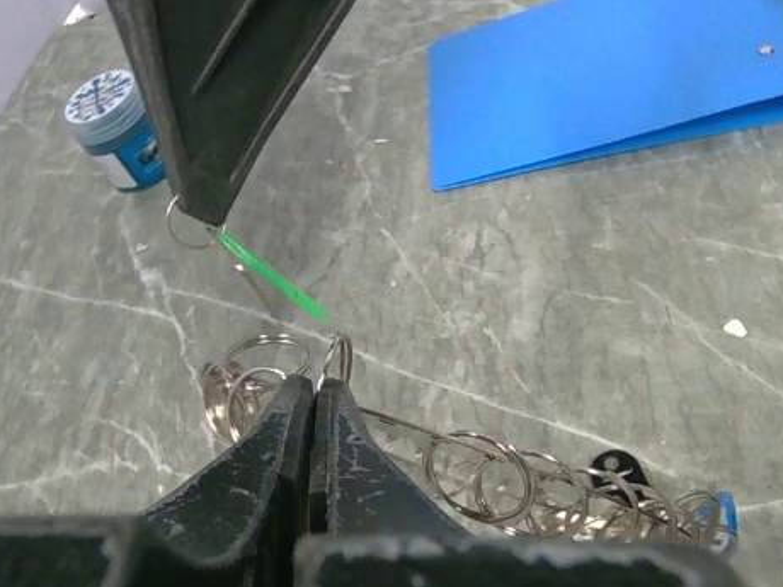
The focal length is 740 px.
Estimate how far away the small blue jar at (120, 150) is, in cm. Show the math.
Actual size ~ 8.7 cm
Edge pixels: (92, 79), (136, 190)
Size in the image = sqrt((136 - 92)**2 + (190 - 79)**2) = 119 px
Distance from the camera = focal length * actual size / size in the image = 740 * 8.7 / 119 = 54.1 cm
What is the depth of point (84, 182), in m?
0.609
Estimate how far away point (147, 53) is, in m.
0.196
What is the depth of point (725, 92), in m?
0.413
